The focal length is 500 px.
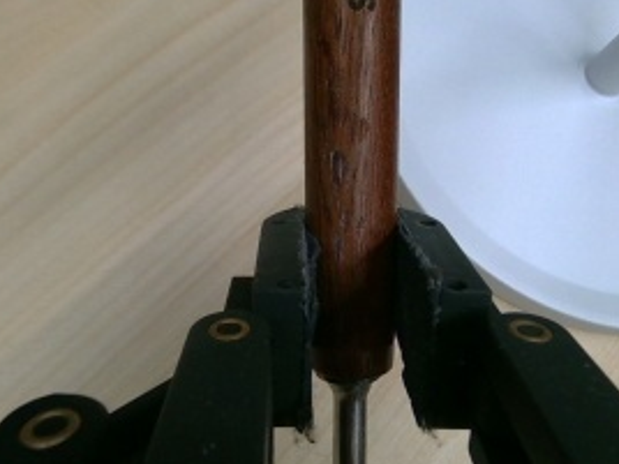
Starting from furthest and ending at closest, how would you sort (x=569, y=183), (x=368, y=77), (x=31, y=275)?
(x=569, y=183), (x=31, y=275), (x=368, y=77)

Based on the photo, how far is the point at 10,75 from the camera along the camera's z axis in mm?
189

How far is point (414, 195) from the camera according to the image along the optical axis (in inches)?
7.21

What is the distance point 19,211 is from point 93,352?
58 millimetres

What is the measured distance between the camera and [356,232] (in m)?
0.087

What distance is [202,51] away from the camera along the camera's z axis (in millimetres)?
200

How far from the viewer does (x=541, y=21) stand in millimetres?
211

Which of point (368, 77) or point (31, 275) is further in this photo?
point (31, 275)

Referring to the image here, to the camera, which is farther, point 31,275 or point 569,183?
point 569,183

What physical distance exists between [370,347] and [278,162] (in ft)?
0.376

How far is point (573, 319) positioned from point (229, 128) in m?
0.146

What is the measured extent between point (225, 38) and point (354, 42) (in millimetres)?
135

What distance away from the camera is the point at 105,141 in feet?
0.613

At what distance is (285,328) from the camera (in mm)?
75

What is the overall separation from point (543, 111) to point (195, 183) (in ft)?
0.462

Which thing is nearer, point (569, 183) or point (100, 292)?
point (100, 292)

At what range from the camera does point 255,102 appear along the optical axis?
0.197m

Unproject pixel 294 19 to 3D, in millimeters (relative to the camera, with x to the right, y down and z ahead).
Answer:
(-6, -90, 209)

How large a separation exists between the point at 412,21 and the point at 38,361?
18.8cm

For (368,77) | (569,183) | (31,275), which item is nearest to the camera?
(368,77)

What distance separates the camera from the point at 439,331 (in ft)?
0.243

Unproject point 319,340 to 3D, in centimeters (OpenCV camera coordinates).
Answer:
(0.2, 2.0, 9.3)

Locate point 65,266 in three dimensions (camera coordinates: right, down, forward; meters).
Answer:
(-0.085, 0.012, 0.175)
